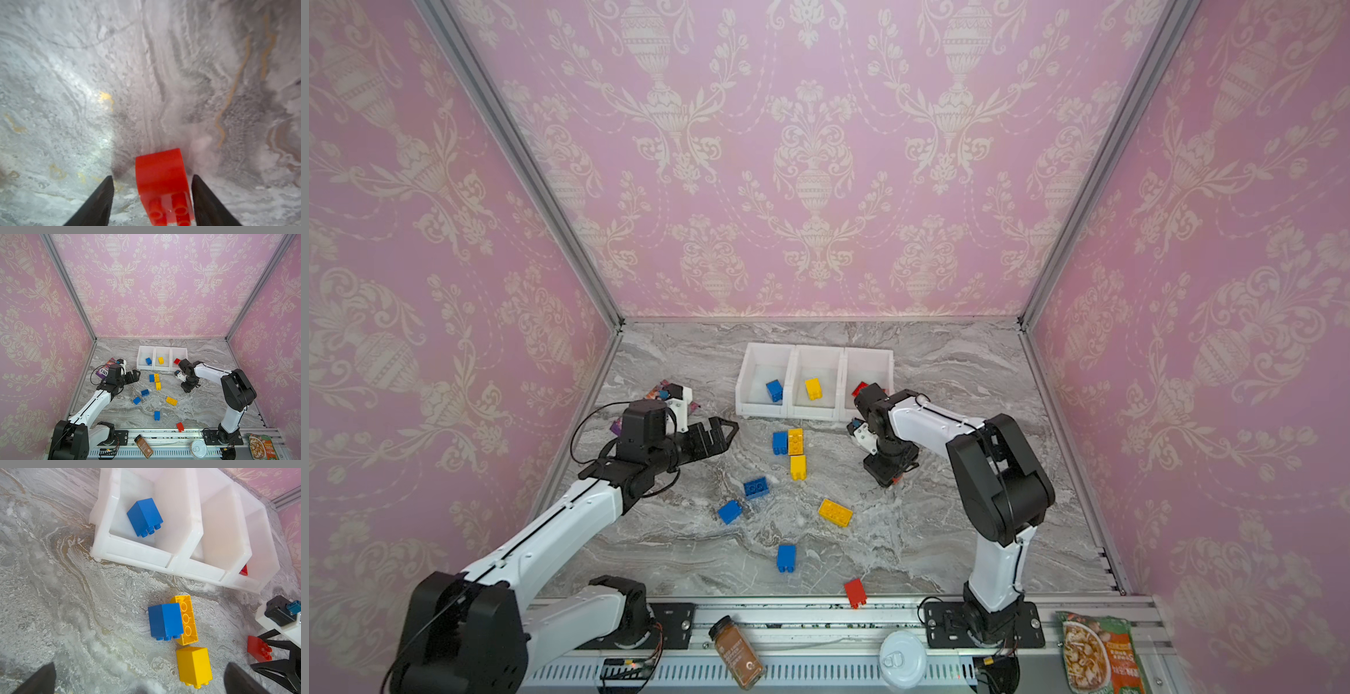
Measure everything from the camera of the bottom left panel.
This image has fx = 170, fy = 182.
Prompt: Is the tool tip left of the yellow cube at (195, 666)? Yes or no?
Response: Yes.

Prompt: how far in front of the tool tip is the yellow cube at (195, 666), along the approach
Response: 9.0 centimeters.

